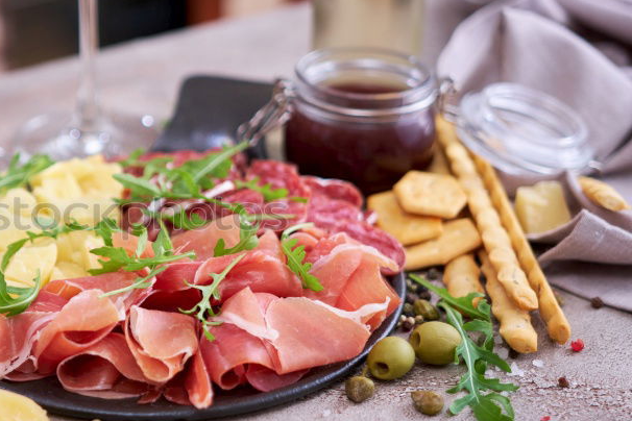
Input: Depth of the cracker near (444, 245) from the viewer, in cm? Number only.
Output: 87.0
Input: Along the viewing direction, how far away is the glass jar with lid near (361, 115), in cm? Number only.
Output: 90.8
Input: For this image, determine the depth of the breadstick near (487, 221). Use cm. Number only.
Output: 87.2
